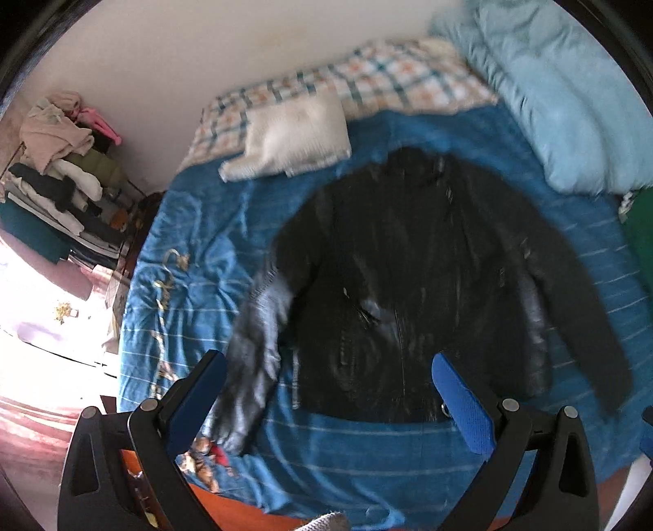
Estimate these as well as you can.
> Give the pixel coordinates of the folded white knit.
(x=294, y=138)
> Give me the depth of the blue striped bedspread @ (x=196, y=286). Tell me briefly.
Approximately 0.533 m.
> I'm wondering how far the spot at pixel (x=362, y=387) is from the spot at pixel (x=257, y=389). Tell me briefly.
Approximately 0.180 m.
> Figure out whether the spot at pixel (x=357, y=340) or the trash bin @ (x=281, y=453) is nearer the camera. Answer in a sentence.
I don't see any trash bin in this image.
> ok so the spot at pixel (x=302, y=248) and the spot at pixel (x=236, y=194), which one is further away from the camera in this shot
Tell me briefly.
Probably the spot at pixel (x=236, y=194).
